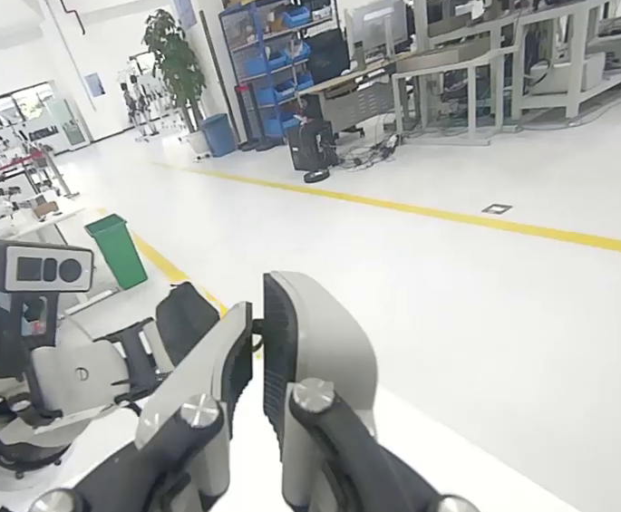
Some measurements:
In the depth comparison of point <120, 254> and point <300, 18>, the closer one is point <120, 254>.
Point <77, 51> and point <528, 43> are 20.7 ft apart.
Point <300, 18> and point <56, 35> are 12.8 ft apart.
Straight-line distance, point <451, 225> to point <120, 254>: 7.1 ft.
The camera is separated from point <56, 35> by 20.5 ft.
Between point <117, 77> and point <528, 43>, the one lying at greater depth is point <117, 77>.
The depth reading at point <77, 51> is 21.1 ft.
